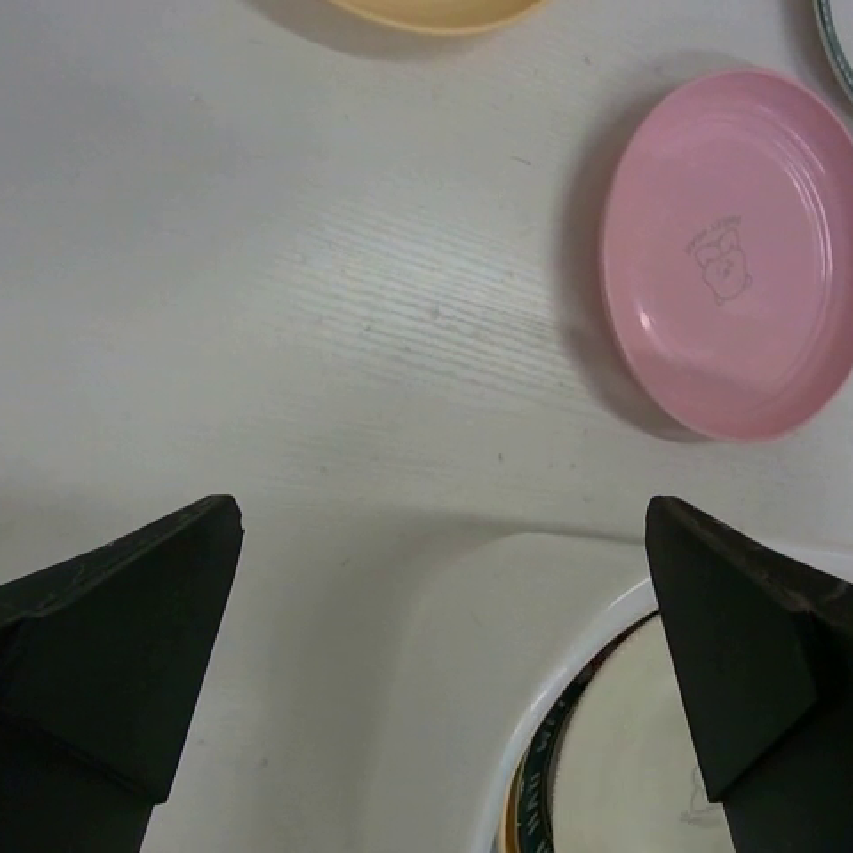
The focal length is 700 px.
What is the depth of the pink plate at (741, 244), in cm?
37.2
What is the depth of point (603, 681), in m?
0.353
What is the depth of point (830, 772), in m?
0.076
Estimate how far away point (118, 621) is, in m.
0.097
